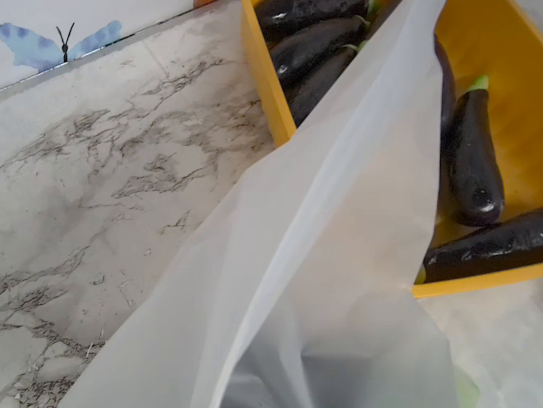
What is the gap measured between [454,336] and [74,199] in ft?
1.126

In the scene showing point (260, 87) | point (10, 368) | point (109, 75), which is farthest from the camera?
point (109, 75)

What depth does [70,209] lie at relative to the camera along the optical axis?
29.4 cm

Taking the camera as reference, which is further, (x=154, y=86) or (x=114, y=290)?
(x=154, y=86)

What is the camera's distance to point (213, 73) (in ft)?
1.335

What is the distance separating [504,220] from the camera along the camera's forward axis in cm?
38.3

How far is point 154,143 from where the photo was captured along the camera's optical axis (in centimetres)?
34.7

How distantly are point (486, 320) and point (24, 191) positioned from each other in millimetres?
417

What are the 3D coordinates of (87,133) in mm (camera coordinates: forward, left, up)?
(336, 186, 68)

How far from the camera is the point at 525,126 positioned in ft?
1.336

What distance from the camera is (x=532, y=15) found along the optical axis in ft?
1.806

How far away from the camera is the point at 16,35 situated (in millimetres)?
338

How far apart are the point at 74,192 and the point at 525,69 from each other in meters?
0.430

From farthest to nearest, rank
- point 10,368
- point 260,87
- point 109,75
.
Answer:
1. point 109,75
2. point 260,87
3. point 10,368

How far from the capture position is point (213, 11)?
0.453 meters

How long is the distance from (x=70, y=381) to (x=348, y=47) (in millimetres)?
388

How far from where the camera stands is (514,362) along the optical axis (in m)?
0.324

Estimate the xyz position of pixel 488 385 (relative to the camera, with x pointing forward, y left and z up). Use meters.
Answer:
(0.311, -0.162, -0.133)

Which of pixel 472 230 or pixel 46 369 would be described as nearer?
pixel 46 369

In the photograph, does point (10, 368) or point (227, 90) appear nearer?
point (10, 368)

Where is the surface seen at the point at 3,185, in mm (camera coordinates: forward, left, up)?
(289, 252, 19)

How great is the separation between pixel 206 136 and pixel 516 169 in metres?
0.298

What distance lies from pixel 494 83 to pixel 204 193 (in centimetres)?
30.6
